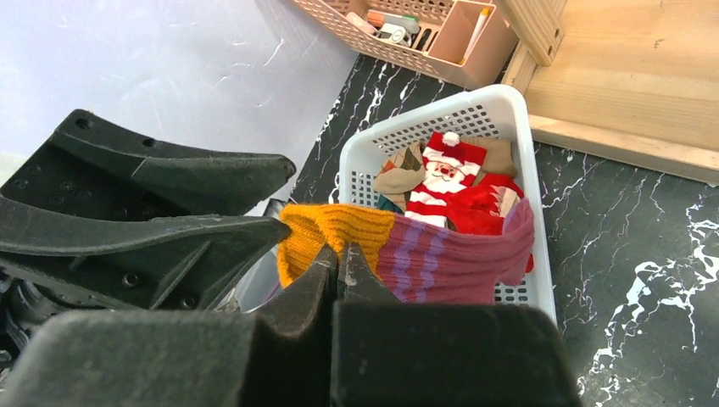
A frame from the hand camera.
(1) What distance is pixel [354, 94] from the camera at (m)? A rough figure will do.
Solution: Its depth is about 0.70 meters.
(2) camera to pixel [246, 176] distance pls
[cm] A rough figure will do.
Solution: Roughly 20 centimeters from the viewpoint.
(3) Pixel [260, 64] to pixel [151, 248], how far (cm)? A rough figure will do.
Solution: About 54 centimeters apart.
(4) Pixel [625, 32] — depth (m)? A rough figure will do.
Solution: It's about 0.43 meters away.
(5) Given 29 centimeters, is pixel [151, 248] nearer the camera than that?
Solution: yep
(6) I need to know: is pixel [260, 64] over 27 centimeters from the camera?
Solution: yep
